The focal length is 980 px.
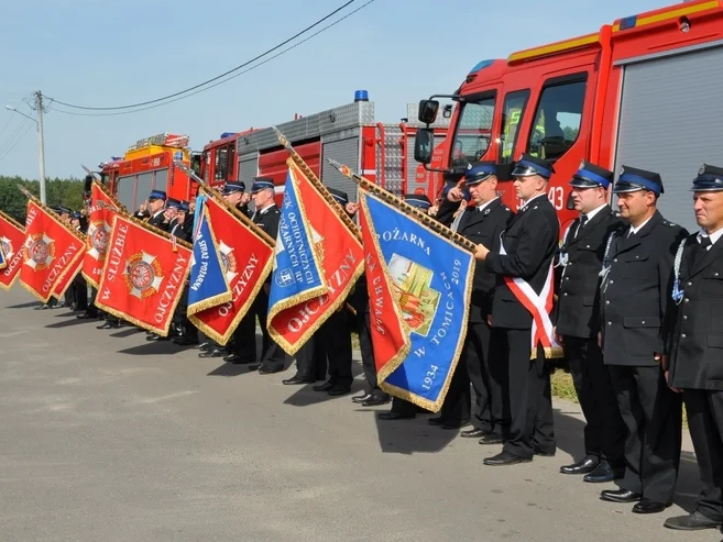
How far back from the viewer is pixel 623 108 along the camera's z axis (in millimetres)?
8663

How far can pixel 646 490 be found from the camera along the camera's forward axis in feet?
18.0

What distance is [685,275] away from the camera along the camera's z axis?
16.7 feet

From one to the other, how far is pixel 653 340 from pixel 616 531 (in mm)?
1076

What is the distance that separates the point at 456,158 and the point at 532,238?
4.52 metres

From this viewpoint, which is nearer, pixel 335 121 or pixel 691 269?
pixel 691 269

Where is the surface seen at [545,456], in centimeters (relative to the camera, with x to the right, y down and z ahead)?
(124, 126, 668)

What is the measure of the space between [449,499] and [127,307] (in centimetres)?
715

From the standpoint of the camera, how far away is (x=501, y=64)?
408 inches

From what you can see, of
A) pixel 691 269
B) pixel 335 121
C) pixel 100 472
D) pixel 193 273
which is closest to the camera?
pixel 691 269

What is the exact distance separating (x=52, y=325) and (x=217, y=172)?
21.4 feet

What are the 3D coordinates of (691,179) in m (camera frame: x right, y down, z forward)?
(2.61, -0.72, 7.80)

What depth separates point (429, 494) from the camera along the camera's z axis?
5702mm

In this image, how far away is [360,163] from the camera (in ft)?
45.9

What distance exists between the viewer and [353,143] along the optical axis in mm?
14217

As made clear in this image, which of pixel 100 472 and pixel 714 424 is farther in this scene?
pixel 100 472

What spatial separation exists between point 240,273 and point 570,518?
17.7 feet

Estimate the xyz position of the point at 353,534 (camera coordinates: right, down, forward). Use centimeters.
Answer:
(-4, 133, 494)

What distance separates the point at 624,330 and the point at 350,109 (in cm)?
938

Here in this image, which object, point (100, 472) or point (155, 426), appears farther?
point (155, 426)

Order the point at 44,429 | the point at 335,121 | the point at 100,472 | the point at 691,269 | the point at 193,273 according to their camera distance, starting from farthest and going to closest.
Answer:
1. the point at 335,121
2. the point at 193,273
3. the point at 44,429
4. the point at 100,472
5. the point at 691,269

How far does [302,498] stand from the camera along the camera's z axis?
557 cm

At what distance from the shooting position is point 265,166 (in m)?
17.6
